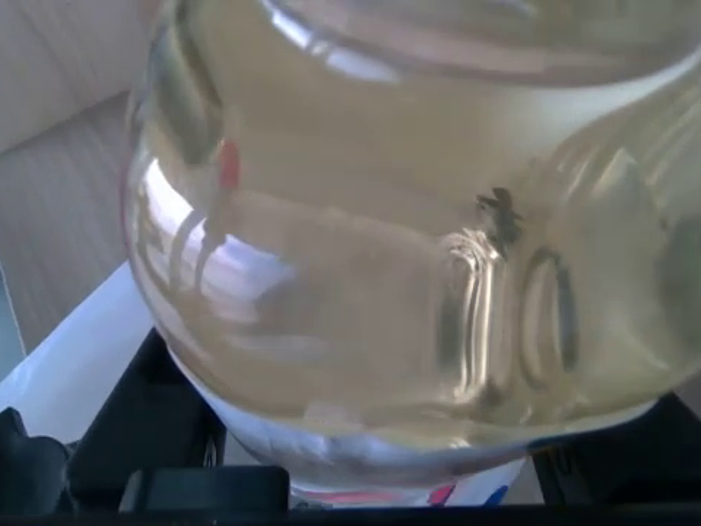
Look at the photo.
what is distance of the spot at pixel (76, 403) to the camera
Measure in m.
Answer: About 0.228 m.
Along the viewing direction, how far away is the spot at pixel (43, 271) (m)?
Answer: About 0.364 m.
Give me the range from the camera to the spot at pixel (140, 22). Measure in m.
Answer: About 0.529 m.
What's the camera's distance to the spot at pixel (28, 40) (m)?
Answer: About 0.477 m.
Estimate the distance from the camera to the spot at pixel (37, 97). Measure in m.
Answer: About 0.509 m.
